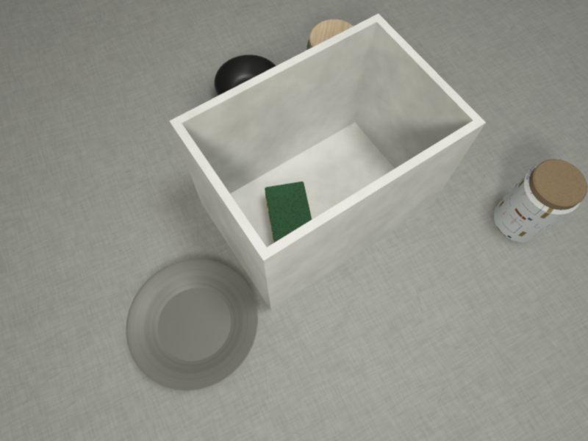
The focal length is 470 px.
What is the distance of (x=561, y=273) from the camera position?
2.299 feet

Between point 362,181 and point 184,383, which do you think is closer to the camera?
point 184,383

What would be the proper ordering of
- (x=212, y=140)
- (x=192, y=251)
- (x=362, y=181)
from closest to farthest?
(x=212, y=140) → (x=192, y=251) → (x=362, y=181)

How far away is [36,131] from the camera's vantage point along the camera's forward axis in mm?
790

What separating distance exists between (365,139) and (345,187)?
98mm

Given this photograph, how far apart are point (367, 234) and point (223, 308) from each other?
227mm

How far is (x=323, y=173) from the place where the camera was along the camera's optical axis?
2.493ft

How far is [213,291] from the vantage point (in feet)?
2.23

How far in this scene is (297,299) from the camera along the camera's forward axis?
68.1cm

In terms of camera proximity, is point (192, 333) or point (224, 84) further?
point (224, 84)

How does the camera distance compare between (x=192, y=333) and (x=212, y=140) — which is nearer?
(x=212, y=140)

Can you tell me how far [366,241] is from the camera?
67.7 cm

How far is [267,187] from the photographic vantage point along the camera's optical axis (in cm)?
70.9

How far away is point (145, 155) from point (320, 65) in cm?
33.6

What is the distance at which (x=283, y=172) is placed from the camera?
760 mm

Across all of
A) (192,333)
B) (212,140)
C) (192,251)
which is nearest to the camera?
(212,140)

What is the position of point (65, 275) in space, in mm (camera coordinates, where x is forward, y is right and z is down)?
(691, -333, 81)

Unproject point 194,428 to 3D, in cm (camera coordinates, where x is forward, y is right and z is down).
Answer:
(61.2, -12.9, 26.8)

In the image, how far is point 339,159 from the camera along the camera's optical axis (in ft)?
2.53

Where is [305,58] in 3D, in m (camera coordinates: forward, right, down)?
(0.576, 0.014, -0.197)

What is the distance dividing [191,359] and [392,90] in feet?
1.51

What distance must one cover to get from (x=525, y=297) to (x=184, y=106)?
0.62m

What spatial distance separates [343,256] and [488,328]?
0.23 metres
